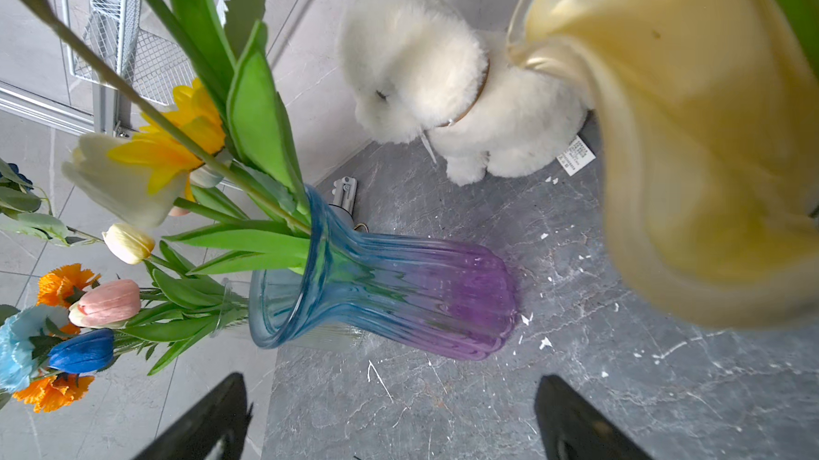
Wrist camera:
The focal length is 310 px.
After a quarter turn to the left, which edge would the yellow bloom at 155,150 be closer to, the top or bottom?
bottom
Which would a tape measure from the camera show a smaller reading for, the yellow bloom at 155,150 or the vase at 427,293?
the yellow bloom
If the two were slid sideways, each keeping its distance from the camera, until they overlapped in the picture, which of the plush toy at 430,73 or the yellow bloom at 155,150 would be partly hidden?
the plush toy
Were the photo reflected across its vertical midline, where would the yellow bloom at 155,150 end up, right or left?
right
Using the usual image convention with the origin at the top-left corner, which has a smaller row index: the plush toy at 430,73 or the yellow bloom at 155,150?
the plush toy
